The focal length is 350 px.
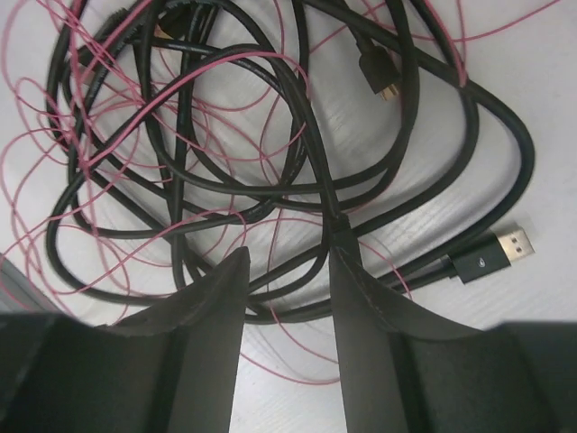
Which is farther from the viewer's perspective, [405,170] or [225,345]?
[405,170]

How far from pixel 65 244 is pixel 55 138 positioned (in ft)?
0.255

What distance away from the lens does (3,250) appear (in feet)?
0.872

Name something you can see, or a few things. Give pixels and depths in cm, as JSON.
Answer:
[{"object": "USB plug", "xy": [491, 257], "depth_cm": 18.8}]

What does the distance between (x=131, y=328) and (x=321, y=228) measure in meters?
0.152

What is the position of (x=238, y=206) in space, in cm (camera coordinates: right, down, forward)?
(-3.1, -0.9, 21.7)

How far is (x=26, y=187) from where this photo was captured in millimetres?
246

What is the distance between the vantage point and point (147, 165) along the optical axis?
0.729ft

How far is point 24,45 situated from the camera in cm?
21.8

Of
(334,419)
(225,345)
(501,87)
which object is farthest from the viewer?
(334,419)

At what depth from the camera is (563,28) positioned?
0.163 meters

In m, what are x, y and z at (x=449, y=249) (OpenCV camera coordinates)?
(0.086, 0.015, 0.189)

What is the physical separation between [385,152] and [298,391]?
0.171 metres

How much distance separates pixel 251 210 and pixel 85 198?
123 millimetres

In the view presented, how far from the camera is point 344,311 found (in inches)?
4.43

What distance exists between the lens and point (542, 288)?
0.638 ft

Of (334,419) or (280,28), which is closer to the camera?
(280,28)

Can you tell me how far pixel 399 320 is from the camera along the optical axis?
0.077 m
